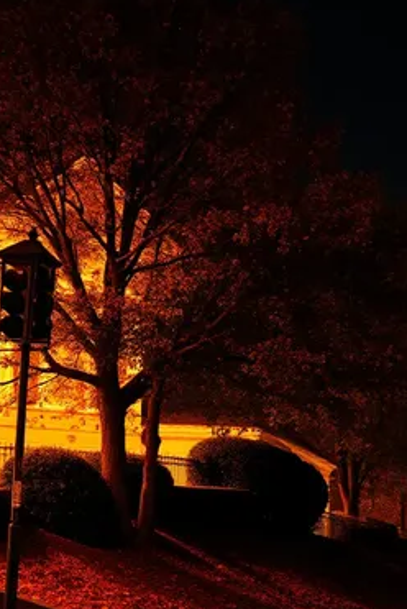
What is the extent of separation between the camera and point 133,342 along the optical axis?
25892 millimetres

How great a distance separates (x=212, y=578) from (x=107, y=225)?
6.78 m

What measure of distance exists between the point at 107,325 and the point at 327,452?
26601 millimetres

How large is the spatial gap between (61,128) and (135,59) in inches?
69.4

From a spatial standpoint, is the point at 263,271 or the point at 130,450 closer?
the point at 263,271

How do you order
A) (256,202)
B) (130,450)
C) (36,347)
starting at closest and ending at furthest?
(36,347) → (256,202) → (130,450)

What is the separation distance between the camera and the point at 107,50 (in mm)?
25068

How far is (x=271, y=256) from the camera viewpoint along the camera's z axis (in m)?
27.0

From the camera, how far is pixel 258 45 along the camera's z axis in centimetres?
2583

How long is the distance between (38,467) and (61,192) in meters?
4.96

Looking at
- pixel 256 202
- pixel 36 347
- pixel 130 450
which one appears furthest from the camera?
pixel 130 450

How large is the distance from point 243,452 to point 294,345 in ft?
23.5

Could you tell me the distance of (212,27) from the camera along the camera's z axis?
2556 centimetres

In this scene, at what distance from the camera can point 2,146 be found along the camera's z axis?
2550 centimetres

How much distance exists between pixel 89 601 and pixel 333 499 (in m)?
34.1

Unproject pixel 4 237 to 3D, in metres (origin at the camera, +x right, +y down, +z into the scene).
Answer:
(-3.80, -1.28, 27.60)

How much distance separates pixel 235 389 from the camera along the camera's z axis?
91.7 feet

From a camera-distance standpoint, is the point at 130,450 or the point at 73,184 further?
the point at 130,450

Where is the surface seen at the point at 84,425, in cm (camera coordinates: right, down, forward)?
(-288, 294, 3516)

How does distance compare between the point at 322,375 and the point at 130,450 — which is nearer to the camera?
the point at 322,375

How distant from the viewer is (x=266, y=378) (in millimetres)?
26864

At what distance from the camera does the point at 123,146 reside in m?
25.5

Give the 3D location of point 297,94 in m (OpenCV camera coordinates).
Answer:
(1.76, -3.93, 26.95)
